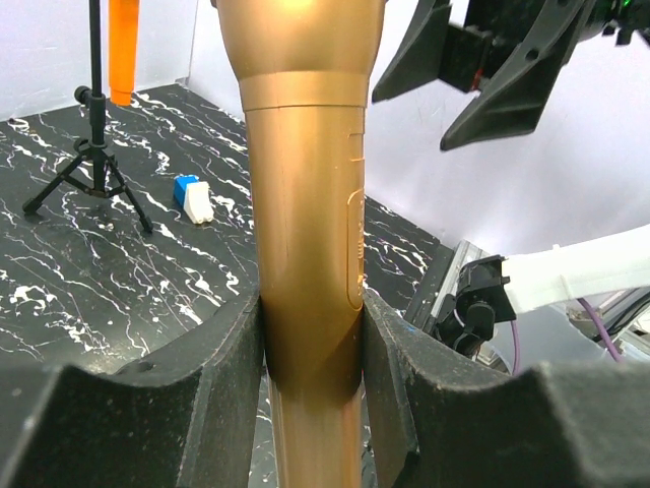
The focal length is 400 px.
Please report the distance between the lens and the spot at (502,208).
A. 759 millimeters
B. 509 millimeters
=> A. 759 millimeters
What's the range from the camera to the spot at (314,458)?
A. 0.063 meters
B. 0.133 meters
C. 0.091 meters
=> B. 0.133 meters
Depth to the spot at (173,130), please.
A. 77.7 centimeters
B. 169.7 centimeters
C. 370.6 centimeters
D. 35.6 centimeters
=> A. 77.7 centimeters
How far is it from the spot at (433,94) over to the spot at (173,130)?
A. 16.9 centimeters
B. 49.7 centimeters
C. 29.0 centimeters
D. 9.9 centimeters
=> B. 49.7 centimeters
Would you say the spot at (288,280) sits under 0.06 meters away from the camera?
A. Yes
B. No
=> B. No
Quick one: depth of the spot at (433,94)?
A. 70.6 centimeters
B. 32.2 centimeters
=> A. 70.6 centimeters
